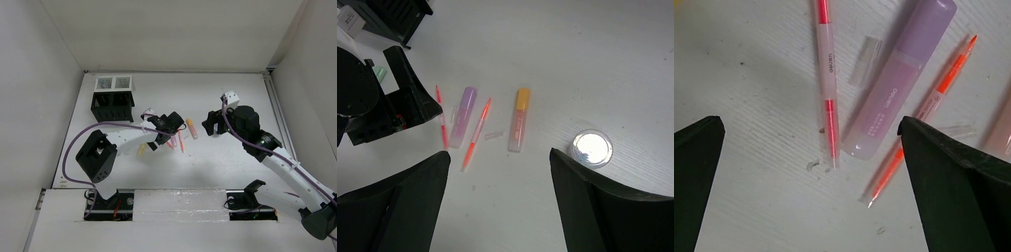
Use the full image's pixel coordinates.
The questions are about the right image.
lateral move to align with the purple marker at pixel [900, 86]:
5.5 centimeters to the right
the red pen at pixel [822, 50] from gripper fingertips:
5.9 centimeters
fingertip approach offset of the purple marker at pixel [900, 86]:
4.2 centimeters
